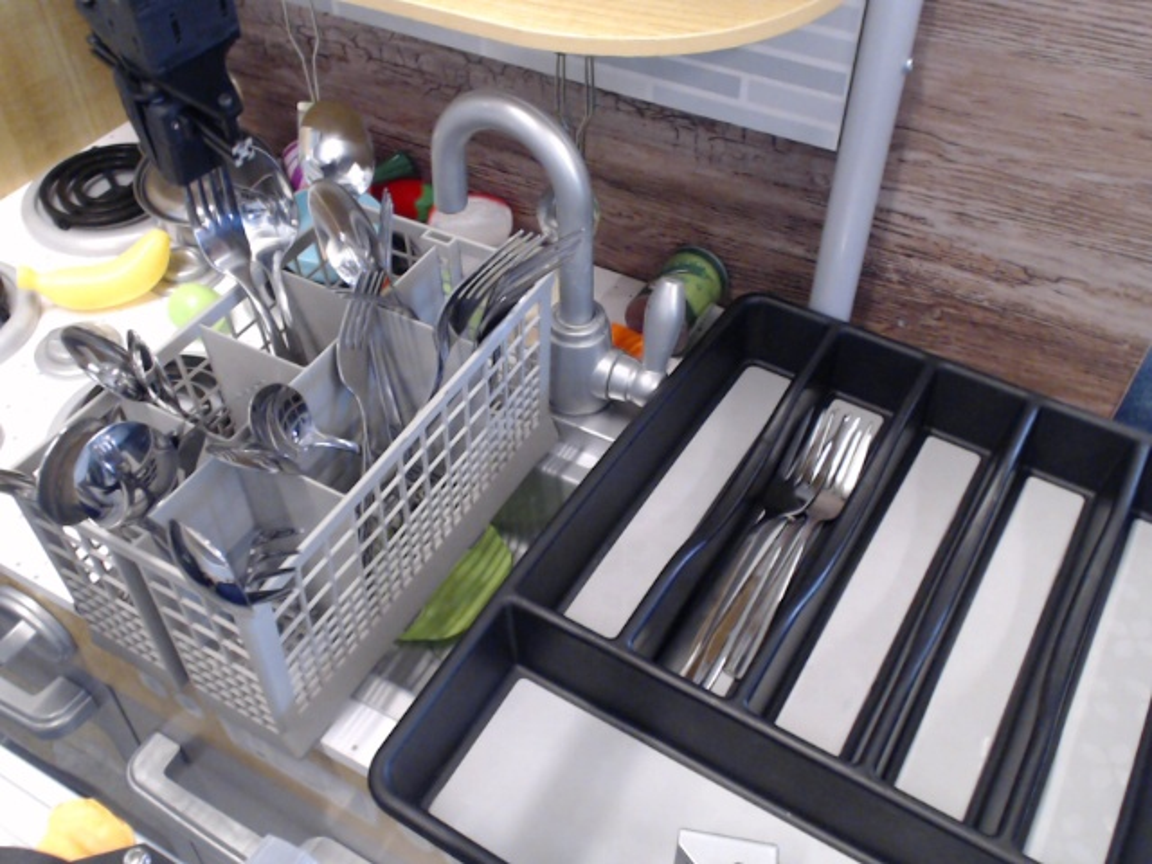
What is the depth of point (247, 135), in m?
0.465
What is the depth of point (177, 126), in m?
0.471
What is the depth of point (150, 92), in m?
0.483
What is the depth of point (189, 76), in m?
0.456
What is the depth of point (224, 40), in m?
0.470
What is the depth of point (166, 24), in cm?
44.2
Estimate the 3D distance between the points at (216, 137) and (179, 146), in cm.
2.5
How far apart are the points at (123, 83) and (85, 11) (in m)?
0.034
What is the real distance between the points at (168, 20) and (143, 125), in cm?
6.4
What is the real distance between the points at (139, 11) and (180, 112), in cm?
4.8
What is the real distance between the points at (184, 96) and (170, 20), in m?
0.029
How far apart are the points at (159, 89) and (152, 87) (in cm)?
0.5
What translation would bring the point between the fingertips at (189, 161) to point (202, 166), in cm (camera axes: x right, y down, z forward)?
0.8, 0.4, -0.7
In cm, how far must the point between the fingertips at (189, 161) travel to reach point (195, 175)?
1.2
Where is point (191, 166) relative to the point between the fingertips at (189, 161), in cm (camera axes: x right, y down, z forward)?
0.5, 0.6, -1.3
